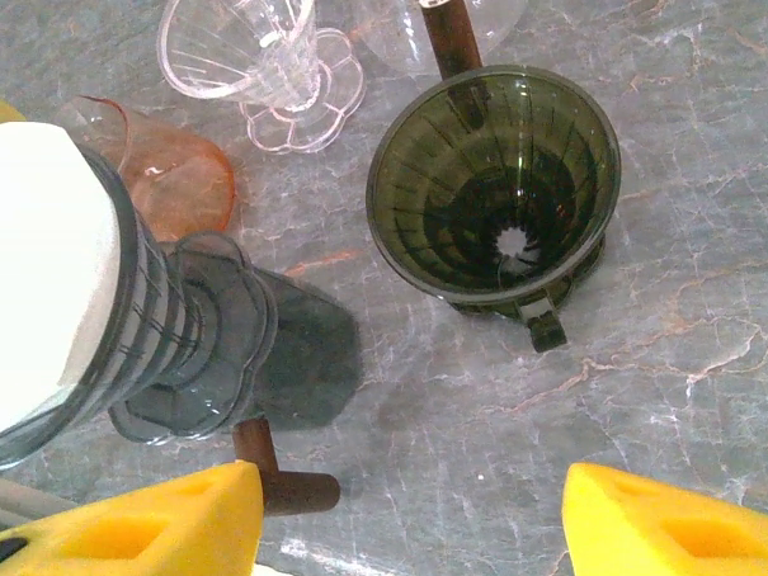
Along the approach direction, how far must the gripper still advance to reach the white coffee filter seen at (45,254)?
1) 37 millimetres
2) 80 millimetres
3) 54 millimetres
3) 54 millimetres
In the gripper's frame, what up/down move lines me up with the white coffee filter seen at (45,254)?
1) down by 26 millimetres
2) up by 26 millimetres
2) up by 26 millimetres
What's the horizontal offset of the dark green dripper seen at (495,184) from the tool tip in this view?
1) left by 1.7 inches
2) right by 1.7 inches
2) right by 1.7 inches
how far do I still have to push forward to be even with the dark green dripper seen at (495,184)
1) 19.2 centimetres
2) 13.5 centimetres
1) 19.2 centimetres
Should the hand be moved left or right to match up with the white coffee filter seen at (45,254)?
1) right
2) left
2) left
